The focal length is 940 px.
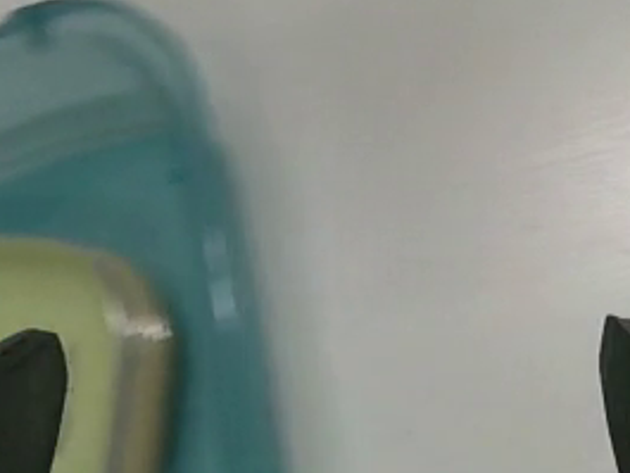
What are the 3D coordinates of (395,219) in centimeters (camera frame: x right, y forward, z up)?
(3.6, 41.3, 0.7)

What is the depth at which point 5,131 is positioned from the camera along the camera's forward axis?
1.583ft

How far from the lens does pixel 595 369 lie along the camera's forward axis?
1.201ft

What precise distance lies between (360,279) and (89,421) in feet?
0.423

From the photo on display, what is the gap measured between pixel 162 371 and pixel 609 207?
202mm

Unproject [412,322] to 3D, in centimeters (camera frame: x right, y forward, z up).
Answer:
(4.2, 40.2, -3.7)

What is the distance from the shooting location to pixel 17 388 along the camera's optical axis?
132 mm

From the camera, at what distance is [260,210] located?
443 millimetres

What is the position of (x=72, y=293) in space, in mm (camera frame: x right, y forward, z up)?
(-102, 405, -24)

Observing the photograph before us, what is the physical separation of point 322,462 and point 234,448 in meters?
0.043

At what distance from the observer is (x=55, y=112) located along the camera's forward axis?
0.475m

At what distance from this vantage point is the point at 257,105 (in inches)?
17.88

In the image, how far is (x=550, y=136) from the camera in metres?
0.391

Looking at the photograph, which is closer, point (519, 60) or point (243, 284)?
point (519, 60)

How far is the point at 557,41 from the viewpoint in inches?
15.61

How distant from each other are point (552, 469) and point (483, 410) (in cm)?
3.6

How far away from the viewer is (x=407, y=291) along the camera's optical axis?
40.5 centimetres

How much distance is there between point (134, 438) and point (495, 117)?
0.673ft

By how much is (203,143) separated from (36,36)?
9.2cm

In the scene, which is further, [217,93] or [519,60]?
[217,93]
